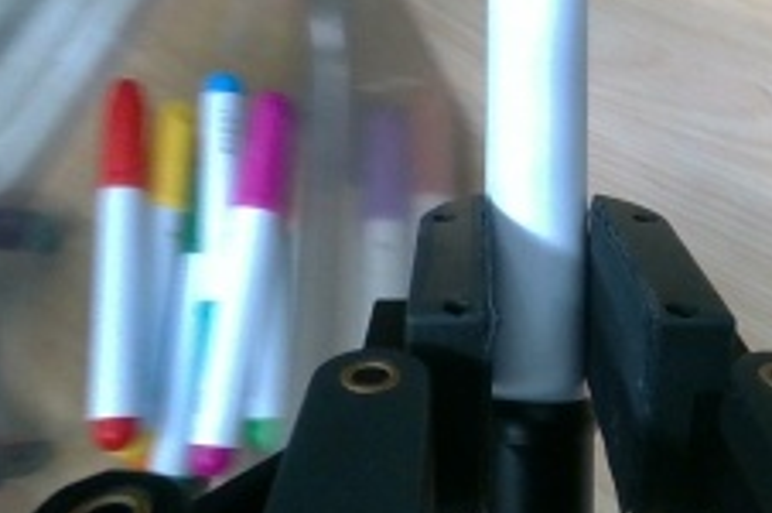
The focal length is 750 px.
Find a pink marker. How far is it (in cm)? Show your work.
Pixel: (261, 196)
Opposite edges: (206, 472), (284, 97)
Apparent span = √((284 - 206)² + (472 - 97)²) = 383 px
True span ≈ 13.4 cm
Distance = focal length · true span / apparent span = 750 · 13.4 / 383 = 26.2 cm
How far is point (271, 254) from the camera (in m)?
0.262
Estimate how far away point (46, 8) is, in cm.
39.9
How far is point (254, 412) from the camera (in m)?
0.246
